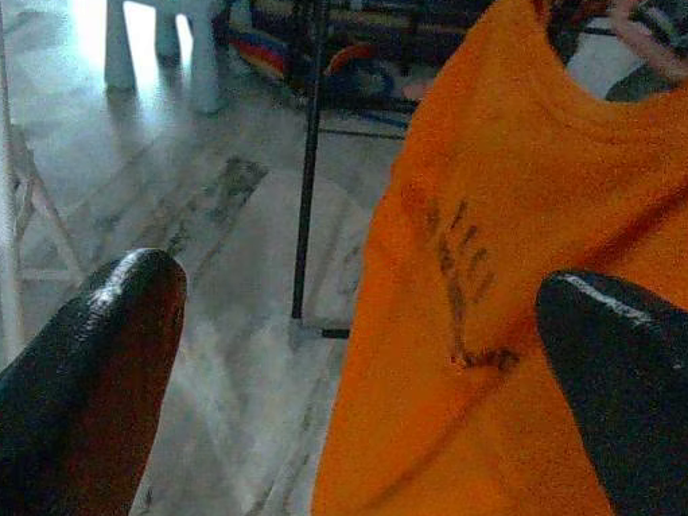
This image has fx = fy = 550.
> What's the camera's distance to point x=104, y=407?
Options: 1.8 cm | 0.9 cm | 3.4 cm | 6.6 cm
6.6 cm
> How far away from the viewer does point x=237, y=217 sit?
Options: 108.0 cm | 186.5 cm | 322.1 cm | 62.6 cm
108.0 cm
> Tell me: point x=217, y=182 or point x=547, y=345, which is nearer the camera?
Options: point x=547, y=345 | point x=217, y=182
point x=547, y=345
